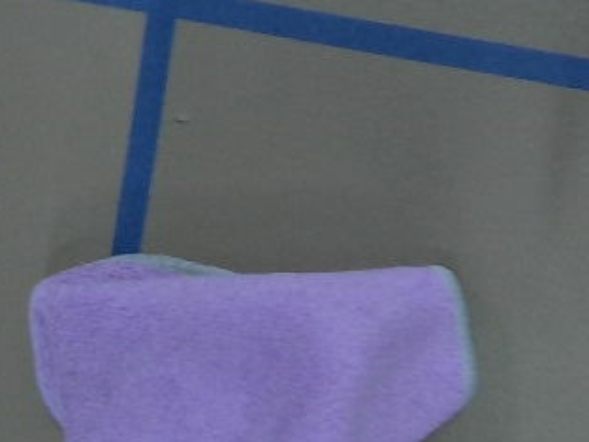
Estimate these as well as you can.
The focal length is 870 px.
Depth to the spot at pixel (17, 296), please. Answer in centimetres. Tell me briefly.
31.1 centimeters, roughly.
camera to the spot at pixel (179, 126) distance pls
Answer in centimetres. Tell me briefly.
About 29.8 centimeters.
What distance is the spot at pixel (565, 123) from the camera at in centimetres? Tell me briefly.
The camera is 27.8 centimeters from the spot at pixel (565, 123).
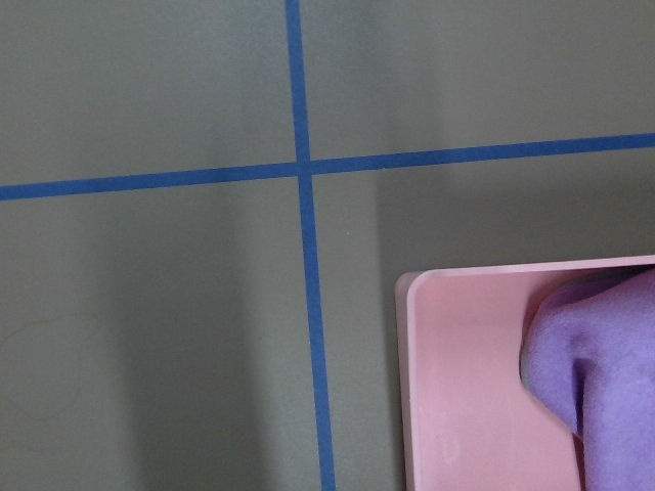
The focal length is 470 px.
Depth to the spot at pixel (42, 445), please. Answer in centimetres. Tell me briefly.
33.6 centimeters, roughly.
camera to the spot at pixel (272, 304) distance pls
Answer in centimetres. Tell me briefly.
About 33.7 centimeters.
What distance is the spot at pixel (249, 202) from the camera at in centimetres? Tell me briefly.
The camera is 33.6 centimeters from the spot at pixel (249, 202).
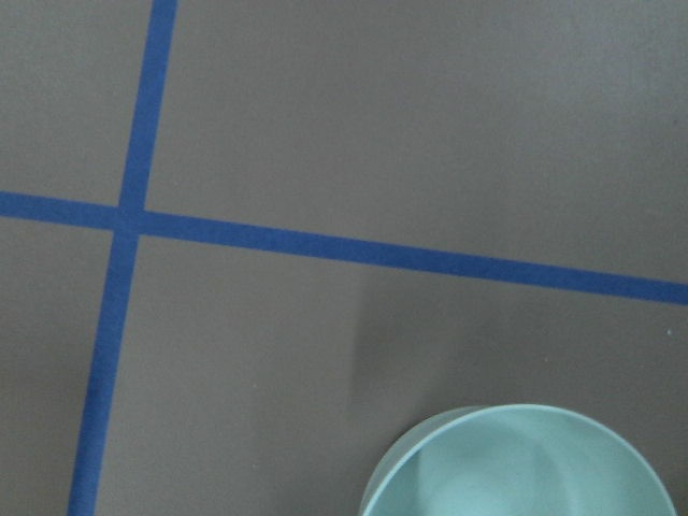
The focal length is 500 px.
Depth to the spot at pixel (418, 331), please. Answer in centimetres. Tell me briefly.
21.1 centimeters, roughly.
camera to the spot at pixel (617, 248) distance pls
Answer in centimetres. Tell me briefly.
About 22.4 centimeters.
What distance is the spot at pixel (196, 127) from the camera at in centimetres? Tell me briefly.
The camera is 20.5 centimeters from the spot at pixel (196, 127).
